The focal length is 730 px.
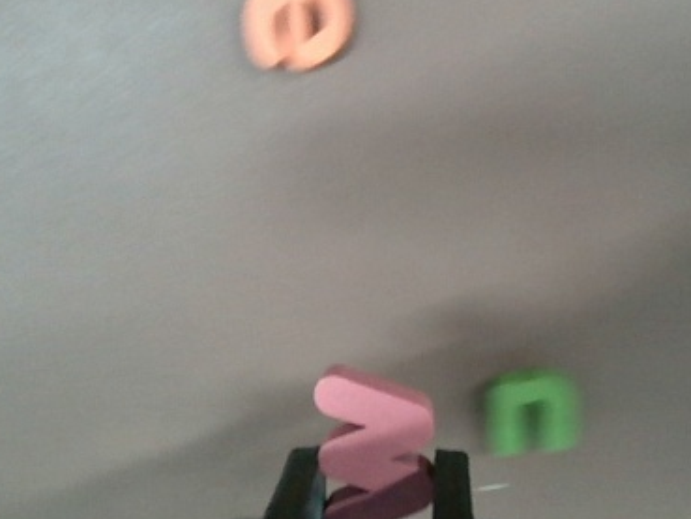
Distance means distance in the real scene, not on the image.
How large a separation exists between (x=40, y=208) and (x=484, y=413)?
0.457 feet

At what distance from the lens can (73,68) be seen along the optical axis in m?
0.199

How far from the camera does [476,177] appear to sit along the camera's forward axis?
7.92 inches

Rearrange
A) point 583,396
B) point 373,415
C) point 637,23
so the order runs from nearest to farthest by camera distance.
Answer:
point 373,415 → point 637,23 → point 583,396

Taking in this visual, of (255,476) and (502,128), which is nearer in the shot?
(502,128)

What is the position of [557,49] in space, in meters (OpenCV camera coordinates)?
(0.058, -0.058, 0.192)

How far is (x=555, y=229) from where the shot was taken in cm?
20.4

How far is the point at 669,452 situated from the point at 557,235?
3.16 inches

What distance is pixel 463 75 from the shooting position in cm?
19.5

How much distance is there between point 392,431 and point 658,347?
0.106m

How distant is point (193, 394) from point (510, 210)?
10.7 centimetres

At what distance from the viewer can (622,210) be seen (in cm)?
20.2

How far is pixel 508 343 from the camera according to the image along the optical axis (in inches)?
8.37

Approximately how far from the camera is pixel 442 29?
0.630ft

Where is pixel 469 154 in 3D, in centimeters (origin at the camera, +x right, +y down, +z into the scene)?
(3.5, -2.9, 20.0)

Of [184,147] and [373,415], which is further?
[184,147]

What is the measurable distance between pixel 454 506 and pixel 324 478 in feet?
0.115

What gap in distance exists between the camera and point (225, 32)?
195mm

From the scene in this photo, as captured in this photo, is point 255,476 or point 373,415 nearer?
point 373,415

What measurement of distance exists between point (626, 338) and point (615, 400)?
0.020 metres

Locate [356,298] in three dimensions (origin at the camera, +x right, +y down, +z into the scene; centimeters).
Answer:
(0.4, 1.1, 21.1)

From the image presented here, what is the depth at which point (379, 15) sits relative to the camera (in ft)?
0.630

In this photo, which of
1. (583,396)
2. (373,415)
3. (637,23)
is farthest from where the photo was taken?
(583,396)
